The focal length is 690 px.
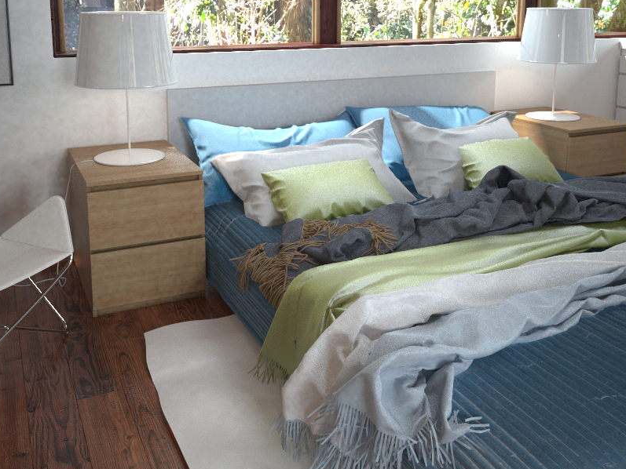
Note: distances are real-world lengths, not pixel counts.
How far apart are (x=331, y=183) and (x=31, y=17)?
56.0 inches

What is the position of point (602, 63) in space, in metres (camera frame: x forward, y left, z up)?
(4.16, -1.80, 1.06)

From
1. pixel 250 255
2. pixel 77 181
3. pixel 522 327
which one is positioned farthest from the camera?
pixel 77 181

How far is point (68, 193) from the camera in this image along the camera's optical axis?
9.92 ft

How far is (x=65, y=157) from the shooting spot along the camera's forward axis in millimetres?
2964

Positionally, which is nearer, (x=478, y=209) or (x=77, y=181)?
(x=478, y=209)

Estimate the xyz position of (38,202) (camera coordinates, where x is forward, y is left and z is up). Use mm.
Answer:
(2982, 1189, 138)

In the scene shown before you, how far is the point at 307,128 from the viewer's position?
3148 mm

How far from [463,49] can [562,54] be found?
0.54 m

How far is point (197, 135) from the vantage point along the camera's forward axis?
2973mm

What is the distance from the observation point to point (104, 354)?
2.36m

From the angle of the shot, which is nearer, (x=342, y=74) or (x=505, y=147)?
(x=505, y=147)

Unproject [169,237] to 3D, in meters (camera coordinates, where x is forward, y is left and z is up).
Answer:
(2.61, 0.54, -0.01)

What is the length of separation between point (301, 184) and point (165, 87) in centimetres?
90

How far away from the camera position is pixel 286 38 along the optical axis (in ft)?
11.1

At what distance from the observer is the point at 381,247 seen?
2.29 m

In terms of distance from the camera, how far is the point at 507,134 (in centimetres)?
323

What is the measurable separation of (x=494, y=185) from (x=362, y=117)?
0.95m

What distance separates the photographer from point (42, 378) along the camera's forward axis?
7.29ft

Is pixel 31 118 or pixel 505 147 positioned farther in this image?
pixel 505 147

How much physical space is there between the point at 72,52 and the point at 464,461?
7.63ft

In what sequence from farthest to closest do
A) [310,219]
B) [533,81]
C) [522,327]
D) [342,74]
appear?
1. [533,81]
2. [342,74]
3. [310,219]
4. [522,327]

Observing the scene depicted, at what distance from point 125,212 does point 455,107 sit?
191 cm
